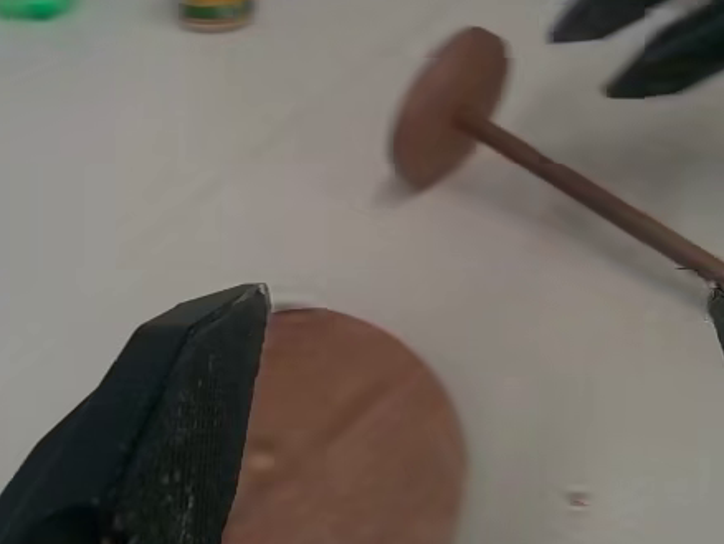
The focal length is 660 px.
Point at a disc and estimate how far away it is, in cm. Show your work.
Position in the image: (460, 81)
Opposite edges: (406, 181), (488, 32)
Size in pixels = √((488 − 406)² + (181 − 32)²) = 170 px
Physical size ≈ 8.3 cm
Depth = focal length × physical size ÷ size in pixels = 660 × 8.3 ÷ 170 = 32.2 cm
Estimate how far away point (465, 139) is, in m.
0.351
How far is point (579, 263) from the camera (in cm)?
31.6
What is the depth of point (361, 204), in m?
0.348
